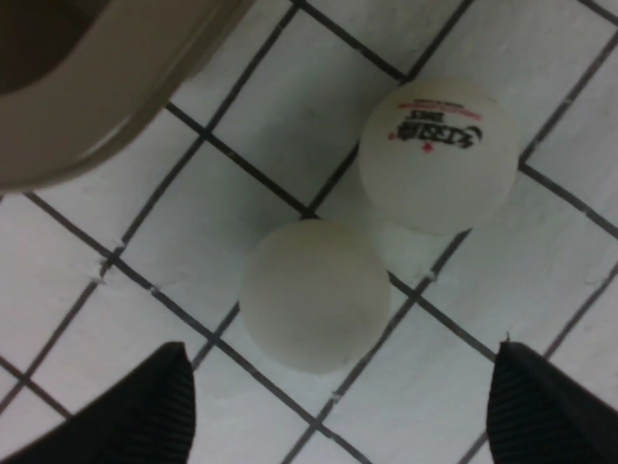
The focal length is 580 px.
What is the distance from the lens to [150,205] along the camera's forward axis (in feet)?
0.59

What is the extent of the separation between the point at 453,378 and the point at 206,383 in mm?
74

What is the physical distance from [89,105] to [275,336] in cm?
7.7

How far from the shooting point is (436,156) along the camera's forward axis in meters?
0.13

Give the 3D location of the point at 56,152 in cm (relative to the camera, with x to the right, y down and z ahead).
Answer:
(-3.8, -1.2, 9.0)

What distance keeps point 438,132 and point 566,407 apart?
0.07m

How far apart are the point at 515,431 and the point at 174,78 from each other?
3.29 inches

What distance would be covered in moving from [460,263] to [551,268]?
0.03m

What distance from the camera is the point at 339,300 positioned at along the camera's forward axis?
0.14 m

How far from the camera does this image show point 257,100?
17.8cm

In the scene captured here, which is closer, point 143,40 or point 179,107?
point 143,40

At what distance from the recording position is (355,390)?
0.560 feet

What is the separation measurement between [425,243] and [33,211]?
12.2 cm

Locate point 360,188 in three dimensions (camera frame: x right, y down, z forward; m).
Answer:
(0.015, -0.013, 0.173)

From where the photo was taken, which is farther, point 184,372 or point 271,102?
point 271,102

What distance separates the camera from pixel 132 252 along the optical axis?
182mm

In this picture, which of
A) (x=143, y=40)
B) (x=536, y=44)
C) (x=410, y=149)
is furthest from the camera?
(x=536, y=44)

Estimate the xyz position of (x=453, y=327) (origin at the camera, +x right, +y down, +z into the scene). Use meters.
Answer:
(0.042, 0.028, 0.167)

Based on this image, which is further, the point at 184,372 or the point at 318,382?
the point at 318,382

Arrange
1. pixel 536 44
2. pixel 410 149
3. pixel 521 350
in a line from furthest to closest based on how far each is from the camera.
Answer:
pixel 536 44
pixel 410 149
pixel 521 350

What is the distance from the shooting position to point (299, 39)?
0.18 metres

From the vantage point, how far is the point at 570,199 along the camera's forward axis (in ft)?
0.54

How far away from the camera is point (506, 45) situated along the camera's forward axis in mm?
169
